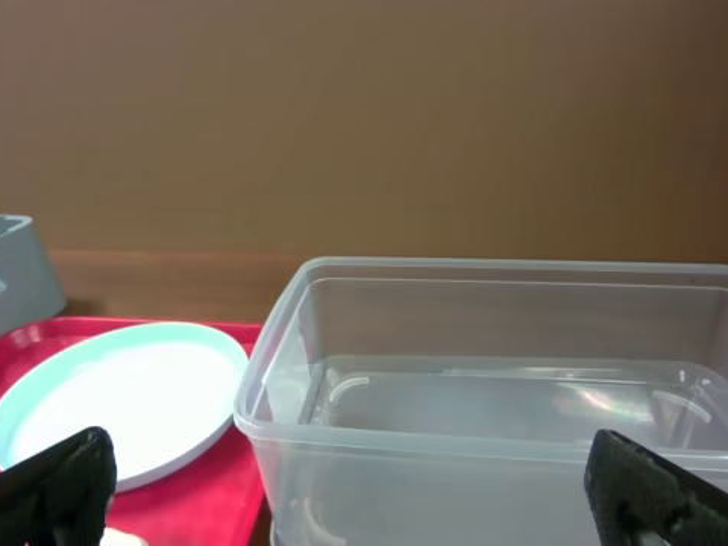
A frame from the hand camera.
Taken left-right from the claw, the red tray @ x=194, y=508 is located 0.096 metres to the left.
The fingertips would draw level with the red tray @ x=194, y=508 after a forward move of 0.139 metres.
